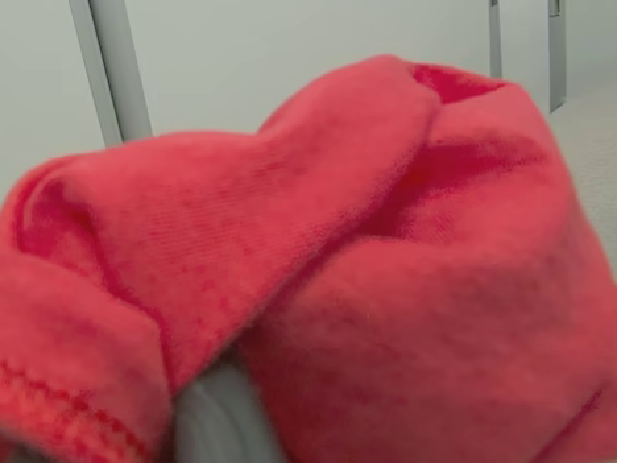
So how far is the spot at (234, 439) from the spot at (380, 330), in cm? 2.6 cm
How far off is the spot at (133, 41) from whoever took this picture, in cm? 69.3 cm
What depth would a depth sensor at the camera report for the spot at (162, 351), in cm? 7.3 cm
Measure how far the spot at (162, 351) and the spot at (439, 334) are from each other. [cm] 3.6 cm
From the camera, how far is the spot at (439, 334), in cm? 8.8 cm
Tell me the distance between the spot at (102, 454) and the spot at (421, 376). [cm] 4.2 cm
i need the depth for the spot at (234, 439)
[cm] 6.8 cm
